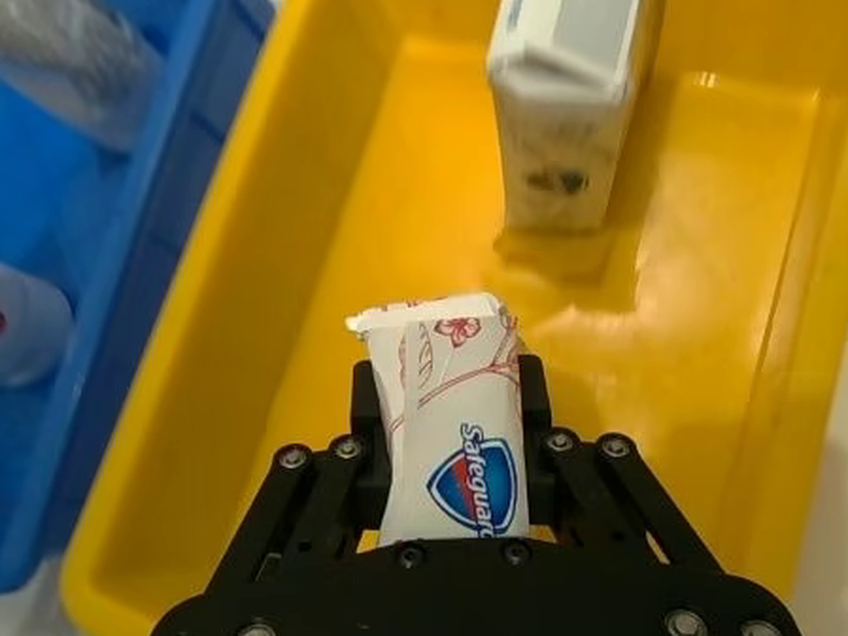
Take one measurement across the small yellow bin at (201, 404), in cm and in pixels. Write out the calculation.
Actual size ≈ 18.0 cm
Edges: (196, 226), (837, 366)
Apparent size = √((837 - 196)² + (366 - 226)²) = 656 px
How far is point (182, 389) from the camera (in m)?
0.227
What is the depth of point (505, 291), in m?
0.266
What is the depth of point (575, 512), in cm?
14.5
